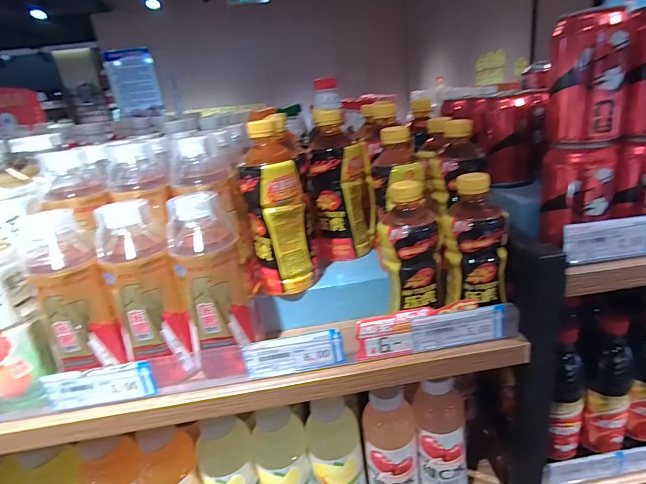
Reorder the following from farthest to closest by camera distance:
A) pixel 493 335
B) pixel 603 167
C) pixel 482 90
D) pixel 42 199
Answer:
pixel 482 90 → pixel 42 199 → pixel 493 335 → pixel 603 167

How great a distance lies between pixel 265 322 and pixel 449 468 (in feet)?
0.970

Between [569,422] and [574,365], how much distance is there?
0.077 metres

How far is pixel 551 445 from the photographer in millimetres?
466

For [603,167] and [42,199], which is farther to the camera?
[42,199]

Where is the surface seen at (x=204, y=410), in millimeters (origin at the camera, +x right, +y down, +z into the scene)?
(-118, 171, 401)

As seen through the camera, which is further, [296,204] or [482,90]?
[482,90]

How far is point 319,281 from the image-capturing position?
471 millimetres

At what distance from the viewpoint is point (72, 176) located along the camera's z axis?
17.64 inches

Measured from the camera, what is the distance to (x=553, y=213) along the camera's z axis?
37.9cm

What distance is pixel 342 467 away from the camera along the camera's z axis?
1.503ft

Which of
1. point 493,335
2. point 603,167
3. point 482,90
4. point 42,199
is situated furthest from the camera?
point 482,90

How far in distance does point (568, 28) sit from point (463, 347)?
1.042 ft

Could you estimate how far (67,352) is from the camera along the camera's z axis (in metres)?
0.400

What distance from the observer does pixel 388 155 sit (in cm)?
43.3

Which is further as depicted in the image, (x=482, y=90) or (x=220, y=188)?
(x=482, y=90)

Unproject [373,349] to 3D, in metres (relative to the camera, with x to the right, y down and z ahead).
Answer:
(0.053, 0.110, 0.389)

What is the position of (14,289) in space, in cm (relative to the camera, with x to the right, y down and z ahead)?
(-29.4, 4.5, 39.7)

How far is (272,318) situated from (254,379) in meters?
0.086

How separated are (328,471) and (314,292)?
221 mm

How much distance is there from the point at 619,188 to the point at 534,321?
0.532 feet

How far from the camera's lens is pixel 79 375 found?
15.78 inches

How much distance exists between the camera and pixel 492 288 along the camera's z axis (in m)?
0.384
